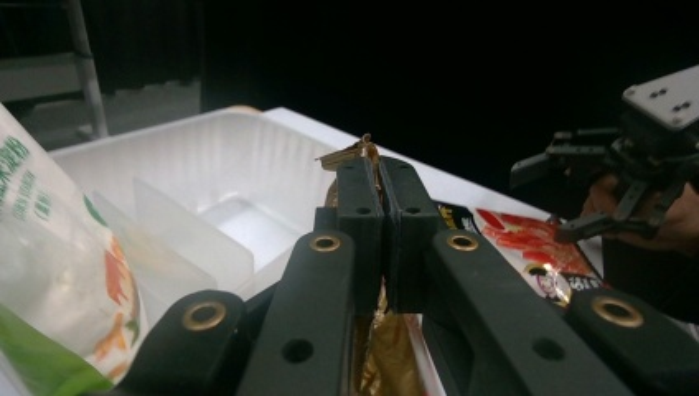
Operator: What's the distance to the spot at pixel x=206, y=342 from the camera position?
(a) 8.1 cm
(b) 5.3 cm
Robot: b
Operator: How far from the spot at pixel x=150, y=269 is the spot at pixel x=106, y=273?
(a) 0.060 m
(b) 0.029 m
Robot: a
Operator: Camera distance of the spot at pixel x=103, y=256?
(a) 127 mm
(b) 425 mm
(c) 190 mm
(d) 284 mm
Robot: c
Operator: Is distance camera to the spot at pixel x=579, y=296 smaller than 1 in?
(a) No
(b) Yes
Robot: a
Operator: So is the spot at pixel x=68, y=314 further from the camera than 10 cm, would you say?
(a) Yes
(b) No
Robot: a
